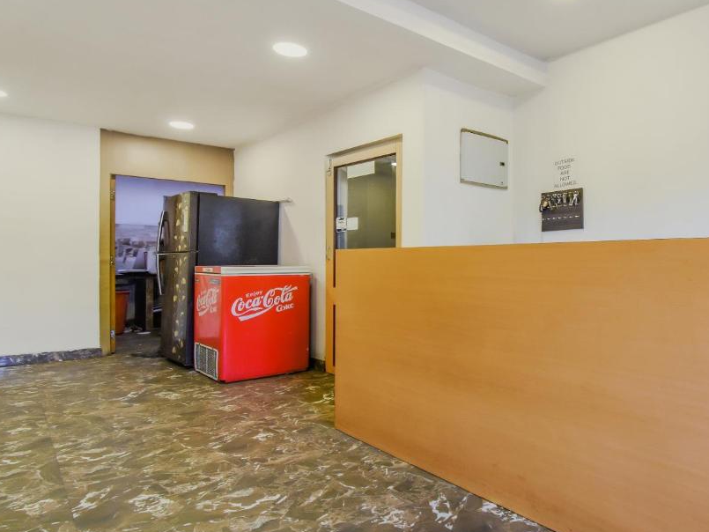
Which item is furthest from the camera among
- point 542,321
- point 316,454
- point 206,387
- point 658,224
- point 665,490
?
point 206,387

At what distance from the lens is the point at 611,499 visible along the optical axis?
4.79 ft

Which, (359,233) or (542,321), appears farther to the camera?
(359,233)

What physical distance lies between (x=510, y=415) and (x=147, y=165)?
4.72m

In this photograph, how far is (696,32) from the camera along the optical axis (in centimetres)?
274

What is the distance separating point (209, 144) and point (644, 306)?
5061mm

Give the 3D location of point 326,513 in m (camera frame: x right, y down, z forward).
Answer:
(-0.11, 0.93, 1.75)

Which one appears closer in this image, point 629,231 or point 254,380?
point 629,231

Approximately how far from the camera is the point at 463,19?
115 inches

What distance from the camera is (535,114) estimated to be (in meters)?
3.61

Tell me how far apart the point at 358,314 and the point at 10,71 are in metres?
3.18

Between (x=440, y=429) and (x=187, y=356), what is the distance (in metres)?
2.90

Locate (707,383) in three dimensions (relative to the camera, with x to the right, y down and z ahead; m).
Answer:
(0.96, 0.32, 1.27)

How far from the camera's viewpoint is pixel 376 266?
2334mm

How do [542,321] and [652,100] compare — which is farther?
[652,100]

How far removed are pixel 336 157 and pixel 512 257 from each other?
2635 millimetres

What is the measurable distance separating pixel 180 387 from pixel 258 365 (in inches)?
24.6

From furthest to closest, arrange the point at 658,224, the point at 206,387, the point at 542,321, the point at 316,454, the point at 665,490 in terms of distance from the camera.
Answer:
1. the point at 206,387
2. the point at 658,224
3. the point at 316,454
4. the point at 542,321
5. the point at 665,490

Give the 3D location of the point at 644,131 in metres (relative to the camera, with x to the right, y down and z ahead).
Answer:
(1.84, -0.85, 2.96)

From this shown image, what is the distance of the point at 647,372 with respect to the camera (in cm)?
139

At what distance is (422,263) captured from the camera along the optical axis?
2.09m

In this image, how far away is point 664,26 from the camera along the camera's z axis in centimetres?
287

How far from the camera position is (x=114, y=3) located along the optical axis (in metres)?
2.49
